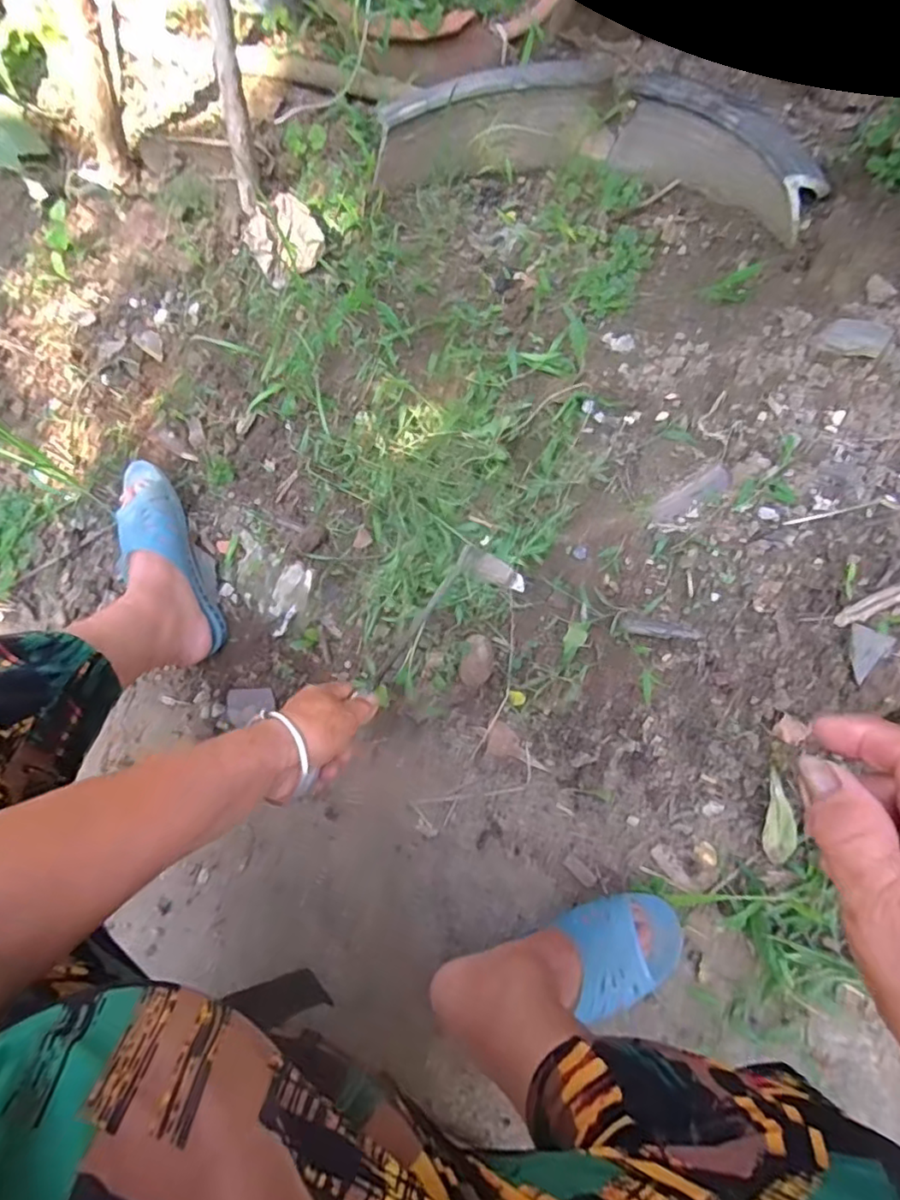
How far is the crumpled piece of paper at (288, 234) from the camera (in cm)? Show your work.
Edge pixels: (261, 203), (305, 274)
True span ≈ 11.7 cm
Apparent span = √((305 − 261)² + (274 − 203)²) = 84 px
Focal length ≈ 600 px
Distance from the camera = focal length × true span ÷ apparent span = 600 × 11.7 ÷ 84 = 83.6 cm
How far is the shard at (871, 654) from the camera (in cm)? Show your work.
Edge pixels: (859, 624), (859, 686)
True span ≈ 5.9 cm
Apparent span = 686 − 624 = 62 px
Distance from the camera = focal length × true span ÷ apparent span = 600 × 5.9 ÷ 62 = 57.1 cm
